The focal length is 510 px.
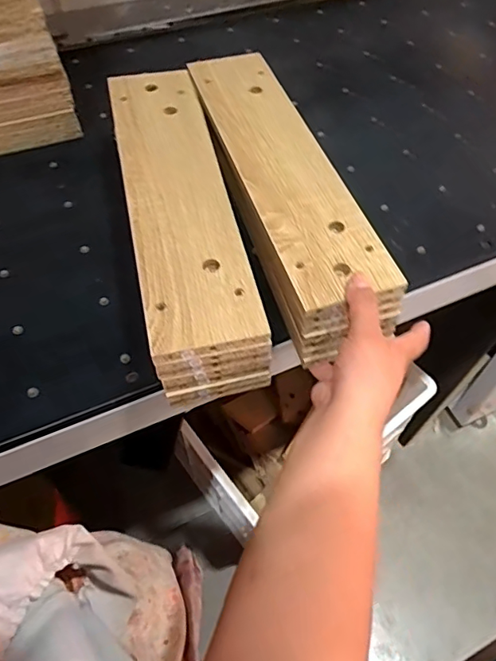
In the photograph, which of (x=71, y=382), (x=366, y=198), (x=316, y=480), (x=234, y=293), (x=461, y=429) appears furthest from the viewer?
(x=461, y=429)

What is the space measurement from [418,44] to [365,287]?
61.5 cm

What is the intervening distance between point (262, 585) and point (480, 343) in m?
0.934

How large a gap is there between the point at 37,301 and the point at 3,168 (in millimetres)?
225

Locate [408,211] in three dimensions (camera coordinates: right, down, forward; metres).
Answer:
(0.187, -0.138, 0.588)

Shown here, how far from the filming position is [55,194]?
1.984 feet

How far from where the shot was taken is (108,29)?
0.788 m

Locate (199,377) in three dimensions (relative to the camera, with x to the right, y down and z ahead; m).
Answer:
(-0.039, 0.038, 0.420)

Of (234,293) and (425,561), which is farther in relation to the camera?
(425,561)

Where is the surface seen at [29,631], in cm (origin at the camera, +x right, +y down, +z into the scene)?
(-9.0, 12.4, 21.7)

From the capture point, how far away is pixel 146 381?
46.5cm

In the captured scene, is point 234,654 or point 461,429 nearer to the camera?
point 234,654

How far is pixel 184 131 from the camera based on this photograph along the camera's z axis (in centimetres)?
53.7

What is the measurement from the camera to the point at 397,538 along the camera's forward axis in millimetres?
1242

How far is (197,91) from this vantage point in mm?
572

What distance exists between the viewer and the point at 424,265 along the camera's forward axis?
1.786ft

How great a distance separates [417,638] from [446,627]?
2.71 inches

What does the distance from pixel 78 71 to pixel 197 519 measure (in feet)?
3.360

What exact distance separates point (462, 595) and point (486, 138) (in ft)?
3.349

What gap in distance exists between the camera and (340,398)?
14.66 inches

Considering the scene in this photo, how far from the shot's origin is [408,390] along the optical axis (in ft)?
3.494

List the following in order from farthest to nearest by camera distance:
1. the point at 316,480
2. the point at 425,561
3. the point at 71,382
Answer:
the point at 425,561 → the point at 71,382 → the point at 316,480

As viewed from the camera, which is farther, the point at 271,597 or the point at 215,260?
the point at 215,260
